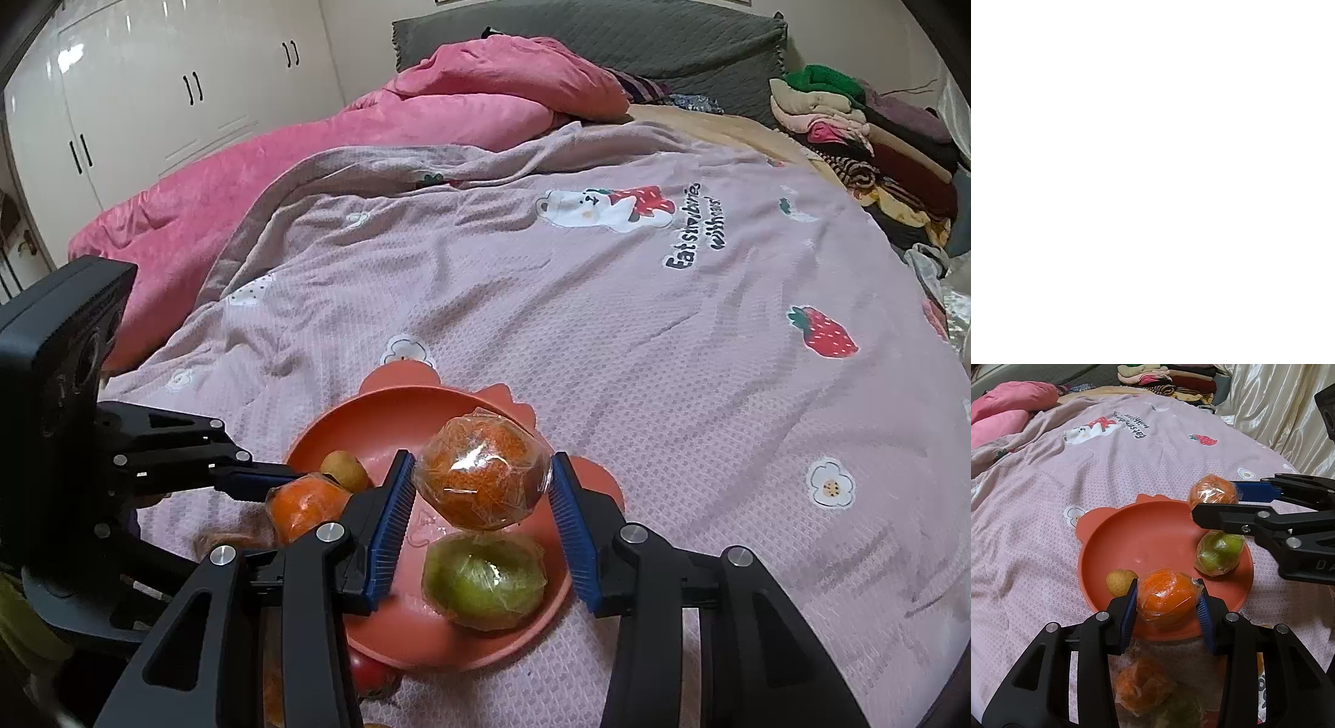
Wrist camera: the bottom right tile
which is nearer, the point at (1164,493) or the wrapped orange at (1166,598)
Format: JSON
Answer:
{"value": "wrapped orange at (1166,598)"}
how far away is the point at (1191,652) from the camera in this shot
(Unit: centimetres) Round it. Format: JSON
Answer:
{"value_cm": 12}
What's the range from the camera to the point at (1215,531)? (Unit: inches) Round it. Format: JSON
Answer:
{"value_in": 6}
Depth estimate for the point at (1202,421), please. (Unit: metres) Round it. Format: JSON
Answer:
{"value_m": 0.41}
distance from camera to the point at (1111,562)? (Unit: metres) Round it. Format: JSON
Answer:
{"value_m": 0.15}
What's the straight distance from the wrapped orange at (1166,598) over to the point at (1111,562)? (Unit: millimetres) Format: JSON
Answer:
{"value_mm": 73}
